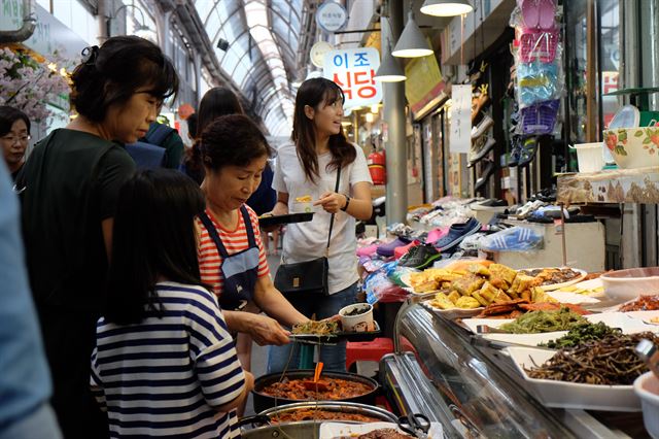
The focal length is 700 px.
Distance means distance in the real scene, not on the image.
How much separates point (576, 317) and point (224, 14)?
30.8 meters

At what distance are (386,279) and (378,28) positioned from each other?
858cm

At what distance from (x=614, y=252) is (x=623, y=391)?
12.6 ft

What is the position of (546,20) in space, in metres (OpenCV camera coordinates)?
(1.58, -1.45, 5.09)

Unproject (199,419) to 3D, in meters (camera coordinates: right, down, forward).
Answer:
(-0.40, 0.62, 2.15)

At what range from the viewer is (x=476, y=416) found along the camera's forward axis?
2.34 meters

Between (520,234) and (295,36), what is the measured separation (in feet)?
106

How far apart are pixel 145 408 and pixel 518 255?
318cm

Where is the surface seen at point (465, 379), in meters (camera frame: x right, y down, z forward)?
(0.49, 0.57, 2.49)

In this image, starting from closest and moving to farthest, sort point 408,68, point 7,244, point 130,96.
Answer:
point 7,244
point 130,96
point 408,68

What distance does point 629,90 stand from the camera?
2867 mm

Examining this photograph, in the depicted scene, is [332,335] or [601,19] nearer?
[332,335]

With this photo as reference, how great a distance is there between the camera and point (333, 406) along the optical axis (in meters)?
3.11

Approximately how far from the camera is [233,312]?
2820 millimetres

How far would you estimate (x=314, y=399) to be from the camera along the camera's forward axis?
3.29 metres

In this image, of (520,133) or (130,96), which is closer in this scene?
(130,96)

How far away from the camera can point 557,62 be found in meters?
5.17

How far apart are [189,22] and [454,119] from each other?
1807 centimetres

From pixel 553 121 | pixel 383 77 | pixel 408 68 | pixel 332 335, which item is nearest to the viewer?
pixel 332 335

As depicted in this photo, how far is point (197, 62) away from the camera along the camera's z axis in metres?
27.7

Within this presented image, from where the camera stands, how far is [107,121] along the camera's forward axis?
93.5 inches

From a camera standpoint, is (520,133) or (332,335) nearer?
(332,335)

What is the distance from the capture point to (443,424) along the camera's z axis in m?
2.67
